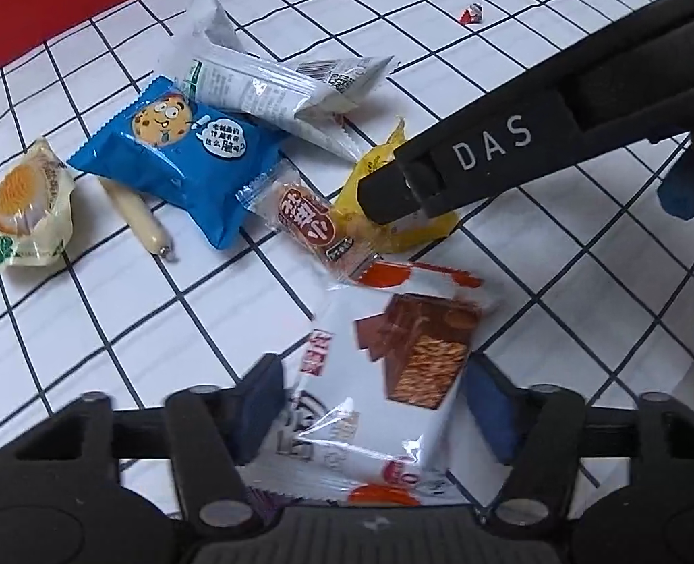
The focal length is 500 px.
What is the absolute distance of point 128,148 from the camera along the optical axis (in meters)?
0.190

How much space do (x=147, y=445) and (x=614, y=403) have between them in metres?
0.173

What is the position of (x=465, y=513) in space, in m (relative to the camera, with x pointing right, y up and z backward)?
(0.016, -0.031, -0.062)

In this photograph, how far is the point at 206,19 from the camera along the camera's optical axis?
226mm

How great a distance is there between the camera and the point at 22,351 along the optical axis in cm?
18.9

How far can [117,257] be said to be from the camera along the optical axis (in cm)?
21.1

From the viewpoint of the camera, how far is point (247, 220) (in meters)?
0.220

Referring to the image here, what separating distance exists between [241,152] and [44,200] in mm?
91

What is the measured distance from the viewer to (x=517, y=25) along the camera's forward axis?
0.947ft

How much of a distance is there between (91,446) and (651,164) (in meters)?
0.281

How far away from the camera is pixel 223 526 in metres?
0.061

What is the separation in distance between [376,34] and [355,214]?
0.494ft

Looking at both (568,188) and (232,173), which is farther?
(568,188)

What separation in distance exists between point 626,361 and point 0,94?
39.4cm

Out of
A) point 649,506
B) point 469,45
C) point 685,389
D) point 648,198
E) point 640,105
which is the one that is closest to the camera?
point 649,506

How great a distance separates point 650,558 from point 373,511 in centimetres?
3.7

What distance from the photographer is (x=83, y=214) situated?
221 mm

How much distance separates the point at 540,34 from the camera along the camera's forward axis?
0.285 metres

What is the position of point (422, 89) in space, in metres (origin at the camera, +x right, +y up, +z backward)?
(0.040, 0.104, -0.257)

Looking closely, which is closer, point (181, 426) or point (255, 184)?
point (181, 426)

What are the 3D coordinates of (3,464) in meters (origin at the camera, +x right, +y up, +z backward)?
(-0.056, -0.031, -0.065)

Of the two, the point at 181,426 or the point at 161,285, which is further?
the point at 161,285

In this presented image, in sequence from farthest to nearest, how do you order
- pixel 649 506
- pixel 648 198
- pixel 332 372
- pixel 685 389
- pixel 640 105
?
pixel 648 198
pixel 685 389
pixel 332 372
pixel 640 105
pixel 649 506
